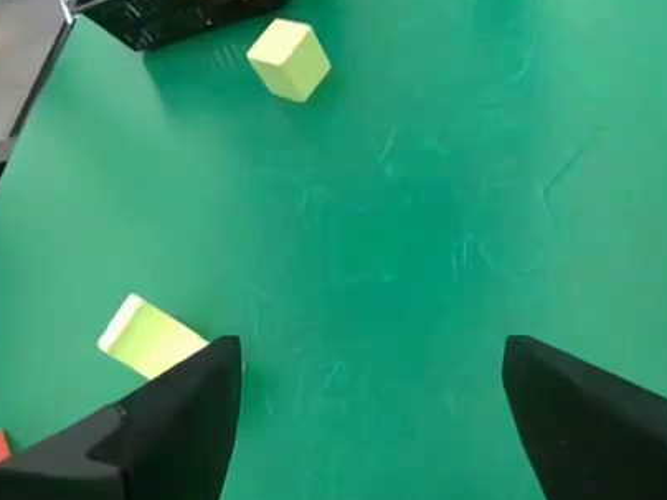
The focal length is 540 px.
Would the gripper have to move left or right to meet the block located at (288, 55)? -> Left
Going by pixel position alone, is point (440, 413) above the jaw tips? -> No
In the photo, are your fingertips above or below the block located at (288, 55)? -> Below
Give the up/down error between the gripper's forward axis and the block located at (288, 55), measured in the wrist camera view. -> 2.4 inches up
